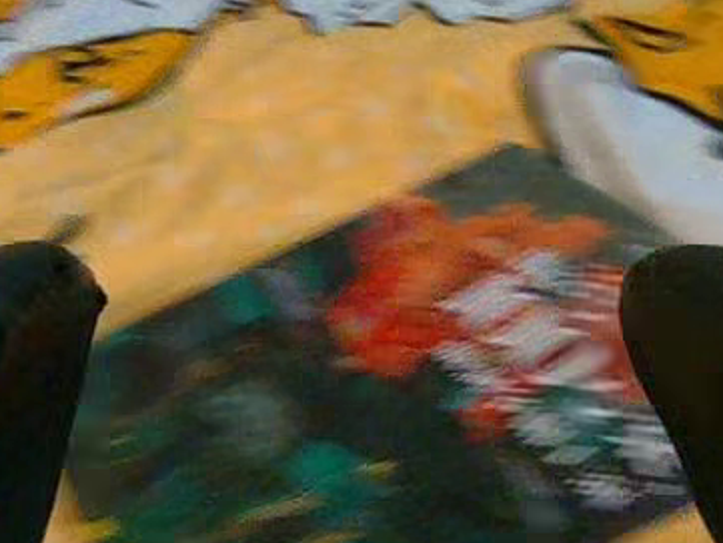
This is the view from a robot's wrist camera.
How much distance lies between the point at 475,279 and the cover at 403,415, point to point? I need it in centimetres. 5.6
If I'm looking through this camera, how far away is the cover at 403,415? I need it in centimetres. 21.9
What distance is the point at 235,223 from the camera at? I need it in centimetres. 29.5
Quick one: depth of the point at 69,223? I need it in centimetres. 30.7
How far apart, point to point, are the point at 235,223 and the point at 203,311? I need it in centimetres. 5.0
distance camera the point at 99,521
I need it in centimetres. 20.2
